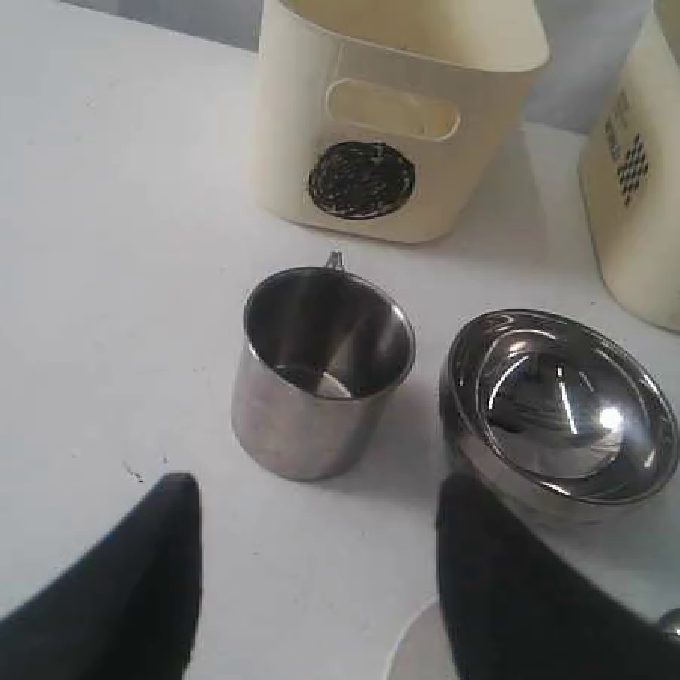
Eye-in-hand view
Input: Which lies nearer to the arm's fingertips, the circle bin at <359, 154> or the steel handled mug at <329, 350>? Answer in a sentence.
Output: The steel handled mug sits closer.
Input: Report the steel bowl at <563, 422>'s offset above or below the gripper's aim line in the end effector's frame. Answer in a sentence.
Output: Go 117 millimetres down.
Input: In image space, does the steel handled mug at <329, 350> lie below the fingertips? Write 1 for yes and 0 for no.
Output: 0.
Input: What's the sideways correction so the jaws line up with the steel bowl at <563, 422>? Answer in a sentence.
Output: It comes to 135 millimetres to the right.
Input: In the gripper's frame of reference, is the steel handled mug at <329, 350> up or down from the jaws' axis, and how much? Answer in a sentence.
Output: It's 83 millimetres down in the gripper's frame.
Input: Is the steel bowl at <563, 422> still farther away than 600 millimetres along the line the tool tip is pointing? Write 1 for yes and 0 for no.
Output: 0
